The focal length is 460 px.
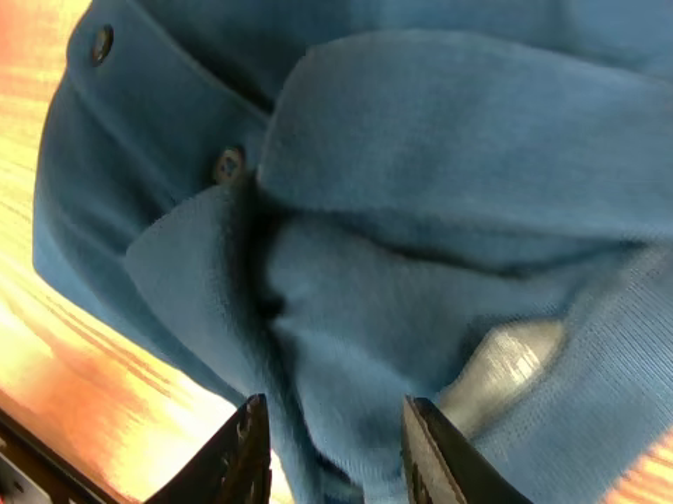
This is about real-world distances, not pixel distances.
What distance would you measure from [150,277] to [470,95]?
14.9 centimetres

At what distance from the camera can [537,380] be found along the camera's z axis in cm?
16.3

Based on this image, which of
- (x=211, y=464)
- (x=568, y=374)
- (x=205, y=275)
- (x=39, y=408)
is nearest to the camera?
(x=211, y=464)

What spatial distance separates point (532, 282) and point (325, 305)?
0.078 metres

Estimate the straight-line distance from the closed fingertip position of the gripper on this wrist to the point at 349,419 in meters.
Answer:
0.093

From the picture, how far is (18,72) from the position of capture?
1.017 ft

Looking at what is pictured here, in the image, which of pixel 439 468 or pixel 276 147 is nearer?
pixel 439 468

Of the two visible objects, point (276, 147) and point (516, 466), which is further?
point (276, 147)

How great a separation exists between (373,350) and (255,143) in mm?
114

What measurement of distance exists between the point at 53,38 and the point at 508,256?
11.86 inches

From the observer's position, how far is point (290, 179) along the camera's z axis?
18.5cm

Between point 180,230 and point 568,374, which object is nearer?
point 568,374

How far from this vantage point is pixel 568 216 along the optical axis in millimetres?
155

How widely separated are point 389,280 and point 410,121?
0.200 ft

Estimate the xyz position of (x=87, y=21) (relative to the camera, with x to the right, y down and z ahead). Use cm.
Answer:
(-13.7, -12.7, 25.0)

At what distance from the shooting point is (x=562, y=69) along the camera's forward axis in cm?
14.9

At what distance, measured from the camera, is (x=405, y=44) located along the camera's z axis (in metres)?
0.169

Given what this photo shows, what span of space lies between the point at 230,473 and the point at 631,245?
0.491 feet

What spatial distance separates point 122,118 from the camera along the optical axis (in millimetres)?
234

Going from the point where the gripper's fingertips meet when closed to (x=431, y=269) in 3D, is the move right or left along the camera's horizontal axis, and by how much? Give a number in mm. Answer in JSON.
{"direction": "right", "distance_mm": 35}

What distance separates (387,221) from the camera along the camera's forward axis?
0.592 feet

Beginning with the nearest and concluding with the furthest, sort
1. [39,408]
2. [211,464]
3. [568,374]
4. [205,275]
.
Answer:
1. [211,464]
2. [568,374]
3. [205,275]
4. [39,408]

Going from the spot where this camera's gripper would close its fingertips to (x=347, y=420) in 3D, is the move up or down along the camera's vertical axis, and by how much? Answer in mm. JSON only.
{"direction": "down", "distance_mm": 33}

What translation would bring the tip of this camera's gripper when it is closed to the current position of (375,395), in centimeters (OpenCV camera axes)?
(1.4, 2.3, 8.6)

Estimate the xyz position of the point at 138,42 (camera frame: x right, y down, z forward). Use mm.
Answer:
(-101, -107, 232)

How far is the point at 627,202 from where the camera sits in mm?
147

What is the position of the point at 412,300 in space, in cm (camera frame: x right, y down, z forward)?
(2.9, 1.9, 17.4)
